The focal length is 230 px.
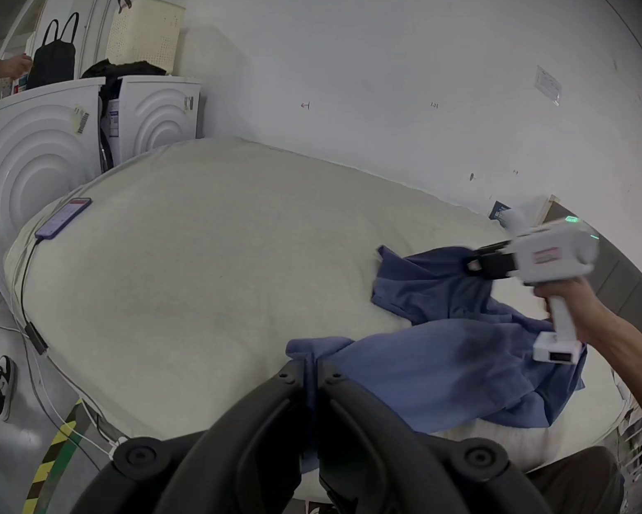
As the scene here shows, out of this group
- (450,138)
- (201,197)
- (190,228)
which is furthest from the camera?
(450,138)

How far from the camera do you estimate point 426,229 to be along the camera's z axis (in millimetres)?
624

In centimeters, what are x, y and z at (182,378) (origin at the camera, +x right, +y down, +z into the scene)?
(-13.8, 12.2, 18.6)

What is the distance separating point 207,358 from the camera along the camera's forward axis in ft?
0.698

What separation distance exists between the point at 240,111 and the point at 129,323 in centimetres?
132.1

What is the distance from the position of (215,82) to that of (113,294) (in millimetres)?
1401

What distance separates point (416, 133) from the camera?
3.462 ft

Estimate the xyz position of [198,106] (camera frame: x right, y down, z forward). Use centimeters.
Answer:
(-74.5, -94.1, 112.7)

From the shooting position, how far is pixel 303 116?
110.9 centimetres

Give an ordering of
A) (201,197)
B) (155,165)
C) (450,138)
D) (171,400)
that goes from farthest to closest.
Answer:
(450,138) → (155,165) → (201,197) → (171,400)

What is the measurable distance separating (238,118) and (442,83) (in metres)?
1.137

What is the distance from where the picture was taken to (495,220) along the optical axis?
114.9 centimetres

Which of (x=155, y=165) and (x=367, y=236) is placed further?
(x=155, y=165)

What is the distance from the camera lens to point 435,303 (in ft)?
1.072

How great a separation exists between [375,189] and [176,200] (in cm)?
65.7

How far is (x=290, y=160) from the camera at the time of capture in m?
0.916

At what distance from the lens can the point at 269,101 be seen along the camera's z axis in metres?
1.083

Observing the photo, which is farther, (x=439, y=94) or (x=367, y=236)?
(x=439, y=94)

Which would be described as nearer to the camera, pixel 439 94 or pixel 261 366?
pixel 261 366

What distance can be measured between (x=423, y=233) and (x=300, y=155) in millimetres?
739

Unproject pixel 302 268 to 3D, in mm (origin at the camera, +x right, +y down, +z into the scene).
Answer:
(-28, 18, 363)

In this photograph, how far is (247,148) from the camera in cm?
94.3

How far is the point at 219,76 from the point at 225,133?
0.364m
